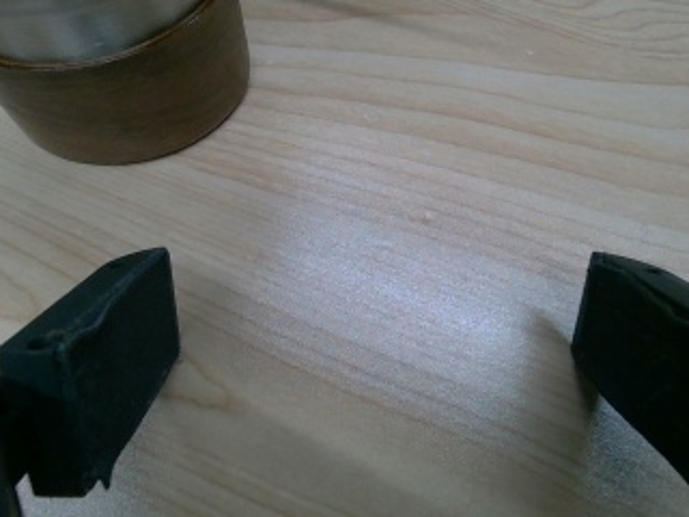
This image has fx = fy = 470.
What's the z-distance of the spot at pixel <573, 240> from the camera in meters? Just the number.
0.113
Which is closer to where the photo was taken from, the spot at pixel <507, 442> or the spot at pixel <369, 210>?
spot at pixel <507, 442>
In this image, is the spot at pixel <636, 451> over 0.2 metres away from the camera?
No.
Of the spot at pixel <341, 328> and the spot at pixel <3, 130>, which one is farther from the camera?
spot at pixel <3, 130>
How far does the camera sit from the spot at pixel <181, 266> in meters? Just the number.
0.108
